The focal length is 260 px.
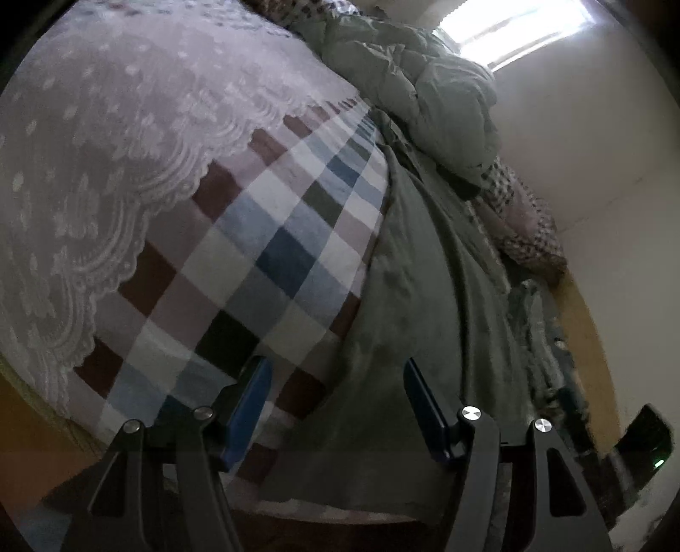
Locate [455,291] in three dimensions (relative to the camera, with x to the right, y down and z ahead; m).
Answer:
(0.110, -0.003, 0.220)

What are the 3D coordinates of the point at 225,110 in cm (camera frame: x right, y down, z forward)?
(-6.0, -10.2, 10.9)

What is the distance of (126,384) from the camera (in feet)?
0.27

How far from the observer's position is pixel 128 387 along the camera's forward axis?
0.08 meters

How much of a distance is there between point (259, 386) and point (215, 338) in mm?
29

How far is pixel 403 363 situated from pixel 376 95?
0.58 metres

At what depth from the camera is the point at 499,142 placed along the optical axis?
0.54 meters

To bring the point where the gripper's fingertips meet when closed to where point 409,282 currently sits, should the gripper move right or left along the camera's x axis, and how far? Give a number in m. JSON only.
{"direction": "right", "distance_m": 0.049}

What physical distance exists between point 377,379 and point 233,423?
85mm

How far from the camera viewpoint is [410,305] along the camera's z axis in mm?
161

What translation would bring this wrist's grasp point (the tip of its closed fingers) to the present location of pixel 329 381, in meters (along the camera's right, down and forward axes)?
(-0.003, 0.011, 0.001)

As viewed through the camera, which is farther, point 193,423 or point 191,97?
point 191,97

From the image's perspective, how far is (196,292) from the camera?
9.6 centimetres

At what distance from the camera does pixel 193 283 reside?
3.75 inches

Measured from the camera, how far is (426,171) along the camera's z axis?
46.3 centimetres

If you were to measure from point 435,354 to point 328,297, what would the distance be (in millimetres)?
92

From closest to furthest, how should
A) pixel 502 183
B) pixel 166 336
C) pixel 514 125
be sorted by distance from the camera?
pixel 166 336, pixel 502 183, pixel 514 125

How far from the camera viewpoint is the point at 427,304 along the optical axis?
0.17 m

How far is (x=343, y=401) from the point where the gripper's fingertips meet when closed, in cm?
2.1

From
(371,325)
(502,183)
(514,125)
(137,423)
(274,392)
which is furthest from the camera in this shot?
(514,125)

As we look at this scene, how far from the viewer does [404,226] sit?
0.18 m

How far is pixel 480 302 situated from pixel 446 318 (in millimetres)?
91

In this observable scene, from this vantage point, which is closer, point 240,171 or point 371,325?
point 240,171

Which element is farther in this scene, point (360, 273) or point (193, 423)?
point (360, 273)

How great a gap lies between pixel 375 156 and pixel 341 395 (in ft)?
0.67

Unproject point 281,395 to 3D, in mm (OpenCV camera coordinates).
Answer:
(-26, 49, 119)

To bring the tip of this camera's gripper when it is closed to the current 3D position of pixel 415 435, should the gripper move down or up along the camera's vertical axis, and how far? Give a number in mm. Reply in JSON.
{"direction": "down", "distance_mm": 50}
